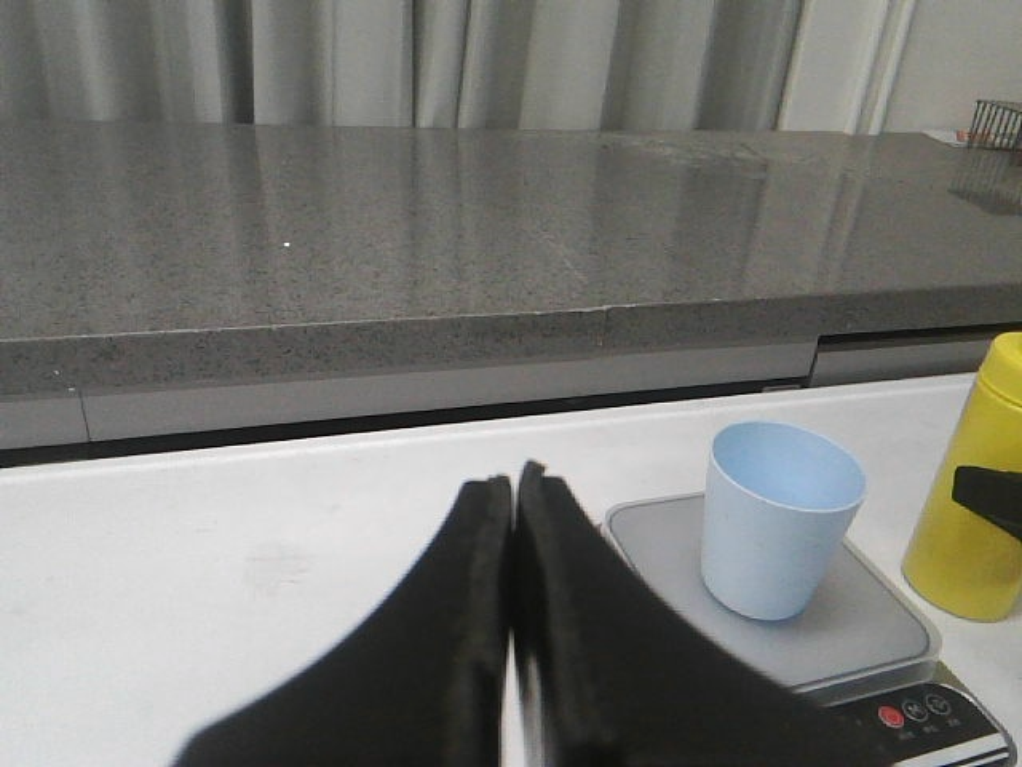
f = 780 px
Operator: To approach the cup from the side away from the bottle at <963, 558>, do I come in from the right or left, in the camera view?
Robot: left
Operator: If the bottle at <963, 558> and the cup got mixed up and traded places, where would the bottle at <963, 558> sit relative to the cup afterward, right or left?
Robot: left
